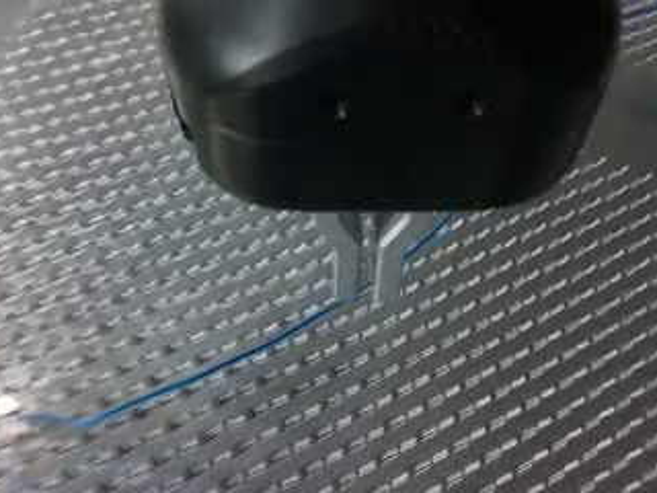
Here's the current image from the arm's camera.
Tell me the distance from the viewpoint to pixel (571, 206). Measure in millimetres. Tell me briefly.

About 474 mm.

Compute the depth of pixel (269, 378) in camera coordinates. Measure in millimetres. Tell me briefly.

Roughly 366 mm.

How far from the camera would you say pixel (401, 413) is? Measure in millimetres. Tell me briefly.

Close to 370 mm.

Taking depth into account, what's the distance between pixel (35, 38) and pixel (13, 216)? Measure in millimetres. Answer in a sentence.

It comes to 157 mm.

Find the difference in distance from the camera, pixel (35, 38) versus pixel (465, 436). Measure in millimetres. Tell me briefly.

Roughly 95 mm farther from the camera.

